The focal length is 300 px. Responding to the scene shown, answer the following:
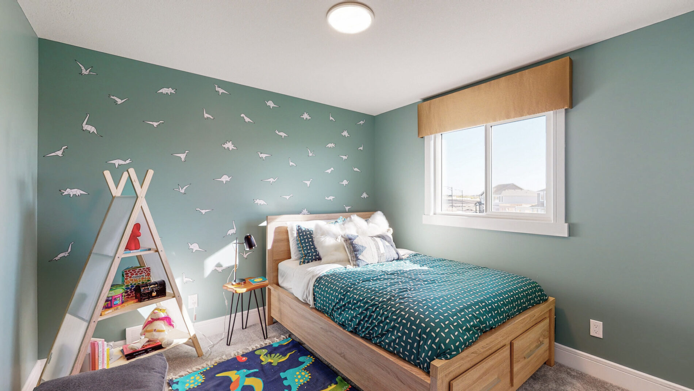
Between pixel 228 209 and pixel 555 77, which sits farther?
pixel 228 209

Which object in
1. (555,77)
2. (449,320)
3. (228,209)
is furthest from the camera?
(228,209)

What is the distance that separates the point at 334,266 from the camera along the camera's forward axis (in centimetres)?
264

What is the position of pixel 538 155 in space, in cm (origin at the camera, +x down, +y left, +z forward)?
(-33, -161, 253)

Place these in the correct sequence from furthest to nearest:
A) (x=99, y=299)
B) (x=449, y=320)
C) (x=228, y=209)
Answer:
(x=228, y=209)
(x=99, y=299)
(x=449, y=320)

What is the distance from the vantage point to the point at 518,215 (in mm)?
2660

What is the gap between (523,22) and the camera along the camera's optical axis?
75.1 inches

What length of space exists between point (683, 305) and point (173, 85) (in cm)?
403

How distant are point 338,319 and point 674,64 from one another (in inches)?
107

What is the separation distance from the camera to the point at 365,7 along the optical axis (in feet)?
5.77

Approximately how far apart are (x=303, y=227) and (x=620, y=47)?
2.87 meters

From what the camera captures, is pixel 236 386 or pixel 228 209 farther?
pixel 228 209

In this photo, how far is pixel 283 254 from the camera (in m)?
3.11

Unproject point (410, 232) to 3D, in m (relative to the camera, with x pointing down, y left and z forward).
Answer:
(0.44, -0.76, 3.61)

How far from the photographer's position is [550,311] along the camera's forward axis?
2.26m

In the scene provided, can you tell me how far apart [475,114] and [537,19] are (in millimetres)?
1027

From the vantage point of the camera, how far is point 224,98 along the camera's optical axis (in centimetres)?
290

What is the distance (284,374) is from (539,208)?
239cm

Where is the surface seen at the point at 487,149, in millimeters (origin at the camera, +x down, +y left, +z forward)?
(-447, -1351, 2898)

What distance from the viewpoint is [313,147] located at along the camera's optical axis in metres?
3.54

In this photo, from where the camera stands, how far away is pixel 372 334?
1812 mm

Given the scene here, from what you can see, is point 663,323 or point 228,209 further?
point 228,209

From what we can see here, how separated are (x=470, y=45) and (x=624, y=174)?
1392mm
